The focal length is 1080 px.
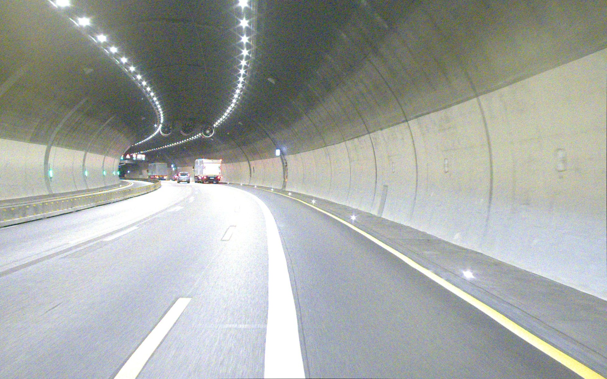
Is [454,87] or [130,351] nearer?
[130,351]

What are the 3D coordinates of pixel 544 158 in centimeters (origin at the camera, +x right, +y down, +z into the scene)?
(386, -44, 1720)

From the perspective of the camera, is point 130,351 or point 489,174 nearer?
point 130,351

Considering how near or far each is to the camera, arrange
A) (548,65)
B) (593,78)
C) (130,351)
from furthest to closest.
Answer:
(548,65)
(593,78)
(130,351)

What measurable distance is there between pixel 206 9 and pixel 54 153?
1009 inches

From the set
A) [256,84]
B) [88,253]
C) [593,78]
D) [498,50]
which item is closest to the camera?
[593,78]

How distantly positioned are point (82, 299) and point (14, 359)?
418cm

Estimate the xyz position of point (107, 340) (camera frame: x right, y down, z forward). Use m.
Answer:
(-1.77, 1.41, 9.89)

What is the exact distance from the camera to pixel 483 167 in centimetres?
2240

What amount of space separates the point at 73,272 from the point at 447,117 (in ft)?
37.8

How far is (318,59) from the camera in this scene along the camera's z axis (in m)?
41.6

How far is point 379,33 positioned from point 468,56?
279 inches

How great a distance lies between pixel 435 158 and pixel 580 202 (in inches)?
546

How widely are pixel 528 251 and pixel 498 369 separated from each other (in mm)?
9234

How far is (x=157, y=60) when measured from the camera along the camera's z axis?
6276cm

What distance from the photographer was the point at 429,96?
2694cm

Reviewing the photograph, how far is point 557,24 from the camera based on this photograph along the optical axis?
14.4m

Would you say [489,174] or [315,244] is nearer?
[489,174]

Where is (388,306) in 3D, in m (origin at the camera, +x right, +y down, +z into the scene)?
(1.04, 1.43, 12.95)

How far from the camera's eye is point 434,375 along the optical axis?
8.40 m

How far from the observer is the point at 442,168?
27.8m

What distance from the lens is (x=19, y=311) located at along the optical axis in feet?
38.9

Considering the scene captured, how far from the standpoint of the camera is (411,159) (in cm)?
3361
